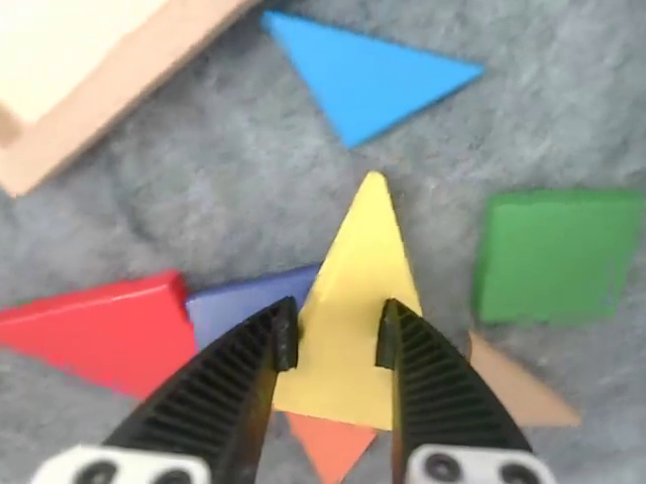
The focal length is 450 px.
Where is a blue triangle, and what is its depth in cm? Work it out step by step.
Location: (368, 76)
Edges: (345, 145), (374, 38)
Apparent size = sqrt((374 - 345)**2 + (145 - 38)**2) = 111 px
Physical size ~ 2.5 cm
Distance = focal length * physical size / apparent size = 450 * 2.5 / 111 = 10.1 cm
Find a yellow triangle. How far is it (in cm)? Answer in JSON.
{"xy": [358, 253], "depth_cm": 12.3}
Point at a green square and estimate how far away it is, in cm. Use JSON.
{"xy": [554, 257], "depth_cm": 12.3}
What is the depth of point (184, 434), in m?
0.082
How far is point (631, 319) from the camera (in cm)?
14.0
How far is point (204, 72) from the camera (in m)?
0.115
